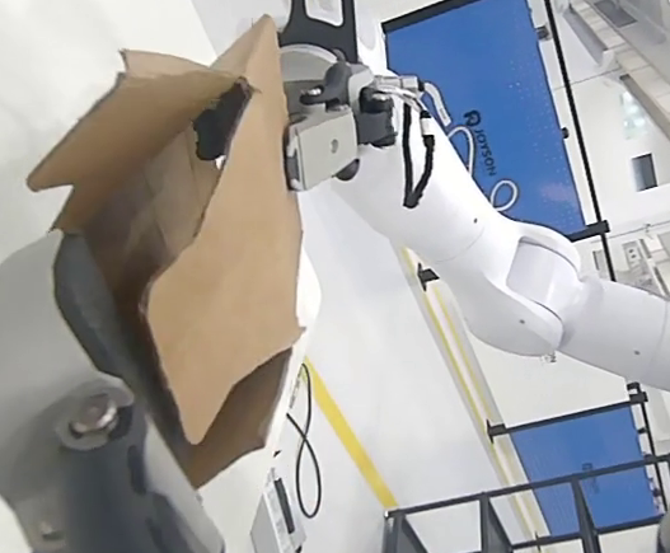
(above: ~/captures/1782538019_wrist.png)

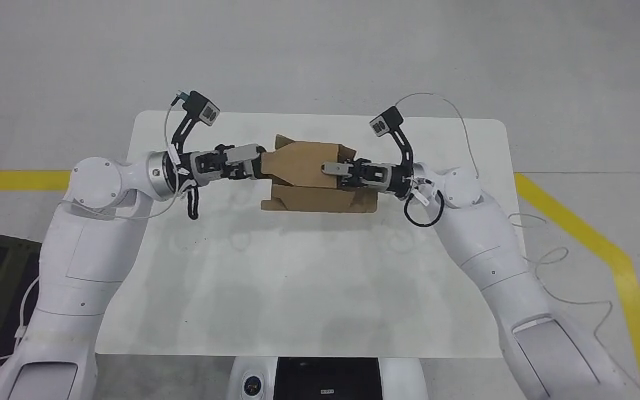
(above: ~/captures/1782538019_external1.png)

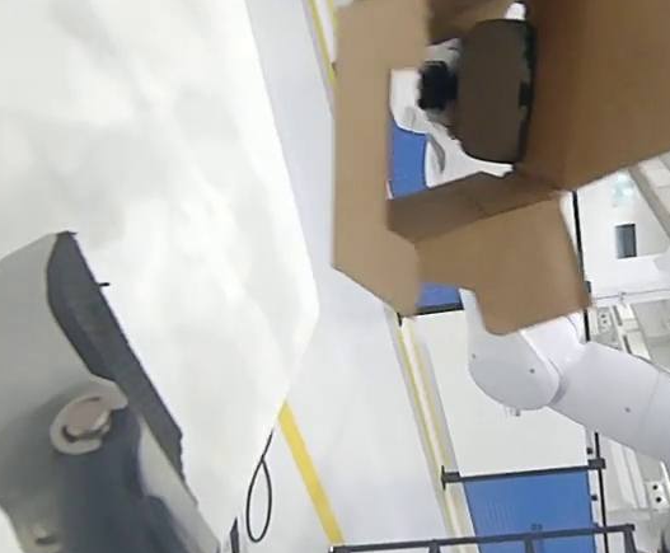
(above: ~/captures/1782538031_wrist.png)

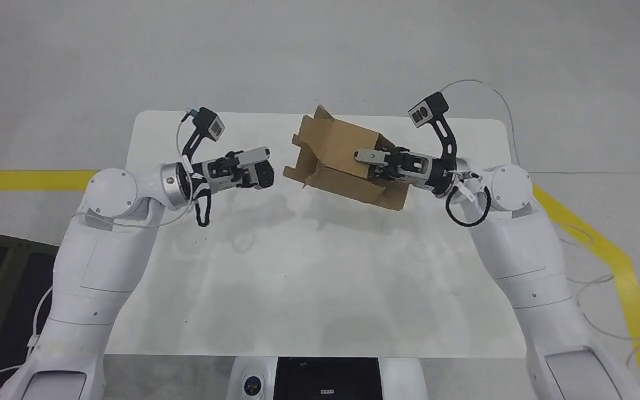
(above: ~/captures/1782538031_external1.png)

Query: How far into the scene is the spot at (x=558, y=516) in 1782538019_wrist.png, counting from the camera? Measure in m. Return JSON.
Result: {"answer_m": 3.7}
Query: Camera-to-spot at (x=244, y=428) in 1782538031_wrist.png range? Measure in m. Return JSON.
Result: {"answer_m": 0.6}
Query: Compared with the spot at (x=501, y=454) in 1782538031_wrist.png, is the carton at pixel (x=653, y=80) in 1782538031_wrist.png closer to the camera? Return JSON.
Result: {"answer": true}
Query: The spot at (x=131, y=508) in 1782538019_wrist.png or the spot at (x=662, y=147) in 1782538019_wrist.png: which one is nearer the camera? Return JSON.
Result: {"answer": "spot at (x=131, y=508) in 1782538019_wrist.png"}
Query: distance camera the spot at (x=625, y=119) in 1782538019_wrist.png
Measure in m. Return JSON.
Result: {"answer_m": 5.6}
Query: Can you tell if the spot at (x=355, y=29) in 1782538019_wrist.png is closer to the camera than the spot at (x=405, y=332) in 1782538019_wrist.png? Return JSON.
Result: {"answer": true}
